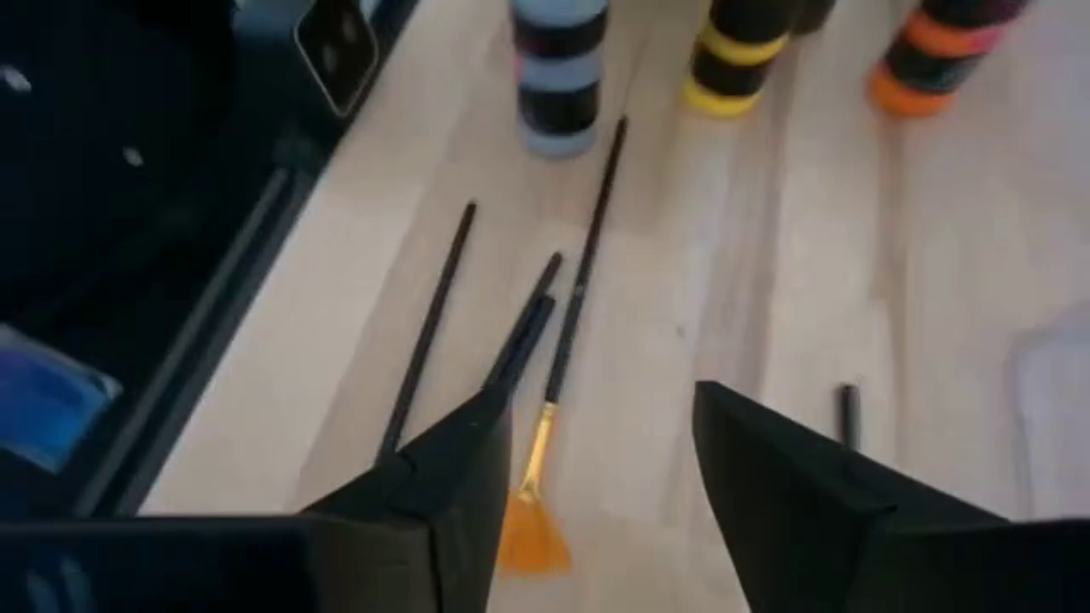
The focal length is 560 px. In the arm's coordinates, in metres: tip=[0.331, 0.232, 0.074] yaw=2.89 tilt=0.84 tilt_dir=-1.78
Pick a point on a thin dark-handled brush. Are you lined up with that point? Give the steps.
Thin dark-handled brush: at (414, 372)
Spot straight below the gripper: (590, 477)
Offset right in the image: about -0.058 m
Offset up in the image: about 0.034 m
Image right, in the arm's axes = (cos(yaw), sin(yaw)) = (cos(2.89), sin(2.89)) = (-0.969, 0.249)
Image up, in the arm's axes = (-sin(yaw), cos(yaw)) = (-0.249, -0.969)
Move = offset right * image right + offset up * image up = -0.058 * (-0.969, 0.249) + 0.034 * (-0.249, -0.969) = (0.048, -0.047) m
Target = tip + move = (0.331, 0.232) + (0.048, -0.047) = (0.379, 0.185) m
Length of the move = sqrt(0.048^2 + (-0.047)^2) = 0.067 m
Lined up (within 0.02 m)? 0.067 >= 0.02, so no
